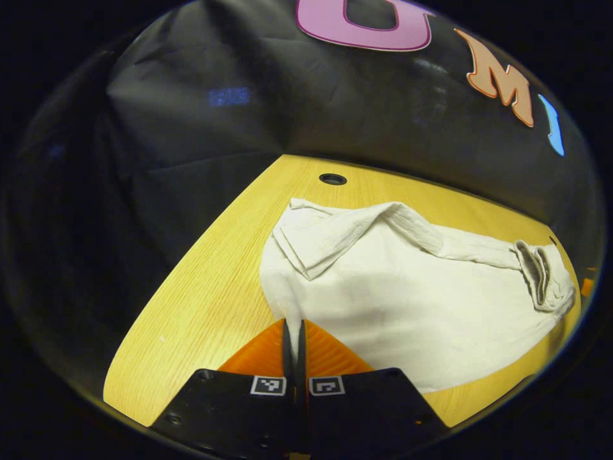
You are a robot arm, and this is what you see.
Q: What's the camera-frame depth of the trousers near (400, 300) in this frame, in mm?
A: In this image, the depth of the trousers near (400, 300) is roughly 162 mm.
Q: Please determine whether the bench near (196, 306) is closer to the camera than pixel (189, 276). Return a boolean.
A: True
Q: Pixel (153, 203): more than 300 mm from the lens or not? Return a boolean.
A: True
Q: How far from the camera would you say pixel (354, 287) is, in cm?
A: Measured from the camera, pixel (354, 287) is 17.3 cm away.
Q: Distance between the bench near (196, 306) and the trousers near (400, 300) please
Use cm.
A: The distance separating the bench near (196, 306) and the trousers near (400, 300) is roughly 18.3 cm.
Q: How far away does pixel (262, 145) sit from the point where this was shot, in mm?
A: Along the camera's viewing axis, pixel (262, 145) is 467 mm out.
